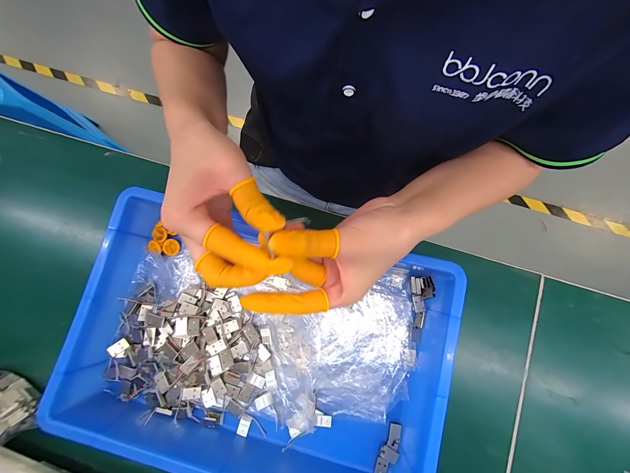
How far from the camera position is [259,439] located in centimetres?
29.1

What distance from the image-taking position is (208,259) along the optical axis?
0.186 m

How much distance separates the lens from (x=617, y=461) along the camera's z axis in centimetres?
28.3

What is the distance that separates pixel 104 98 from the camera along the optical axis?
54.07 inches

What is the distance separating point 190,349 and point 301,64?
30.1 centimetres

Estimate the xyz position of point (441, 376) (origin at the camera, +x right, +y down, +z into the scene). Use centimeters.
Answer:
(11.6, 12.8, 24.4)

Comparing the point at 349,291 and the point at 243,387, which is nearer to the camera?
the point at 349,291

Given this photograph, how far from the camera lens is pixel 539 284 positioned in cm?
31.3

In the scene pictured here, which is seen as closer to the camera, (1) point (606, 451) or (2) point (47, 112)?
(1) point (606, 451)

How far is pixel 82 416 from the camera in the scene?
0.865 feet

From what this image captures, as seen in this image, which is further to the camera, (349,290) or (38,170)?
(38,170)

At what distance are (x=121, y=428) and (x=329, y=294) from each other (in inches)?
10.59

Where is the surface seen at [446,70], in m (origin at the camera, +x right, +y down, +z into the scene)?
(0.092, -0.116, 0.186)

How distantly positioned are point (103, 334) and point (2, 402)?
127 millimetres

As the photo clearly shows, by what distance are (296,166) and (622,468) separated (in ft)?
1.725

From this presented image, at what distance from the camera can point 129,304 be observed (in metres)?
0.310

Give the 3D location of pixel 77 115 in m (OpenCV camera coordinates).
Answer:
(-0.952, -0.484, 1.070)

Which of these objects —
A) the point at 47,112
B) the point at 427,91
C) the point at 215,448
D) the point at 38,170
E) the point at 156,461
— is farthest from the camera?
the point at 47,112

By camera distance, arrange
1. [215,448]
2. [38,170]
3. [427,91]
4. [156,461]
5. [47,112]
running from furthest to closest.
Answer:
[47,112], [38,170], [215,448], [156,461], [427,91]

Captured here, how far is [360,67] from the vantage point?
195 mm

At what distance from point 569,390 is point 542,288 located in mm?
111

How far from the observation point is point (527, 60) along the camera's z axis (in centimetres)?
17.2

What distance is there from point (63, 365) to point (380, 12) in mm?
395
